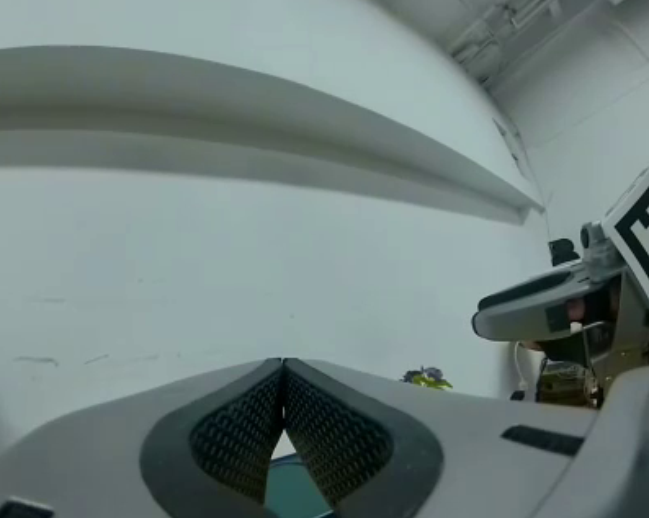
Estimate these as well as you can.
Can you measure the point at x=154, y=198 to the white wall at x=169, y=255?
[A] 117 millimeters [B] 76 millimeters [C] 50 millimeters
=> A
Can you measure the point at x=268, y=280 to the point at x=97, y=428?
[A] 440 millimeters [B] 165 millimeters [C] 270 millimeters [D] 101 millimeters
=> A
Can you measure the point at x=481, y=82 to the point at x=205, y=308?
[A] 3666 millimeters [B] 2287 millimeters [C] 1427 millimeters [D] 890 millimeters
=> A
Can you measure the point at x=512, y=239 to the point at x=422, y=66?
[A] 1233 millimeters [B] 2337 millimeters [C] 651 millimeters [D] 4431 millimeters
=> A
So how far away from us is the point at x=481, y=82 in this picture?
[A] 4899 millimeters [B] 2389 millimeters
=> B
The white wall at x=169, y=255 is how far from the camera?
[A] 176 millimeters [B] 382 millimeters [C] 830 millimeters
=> B
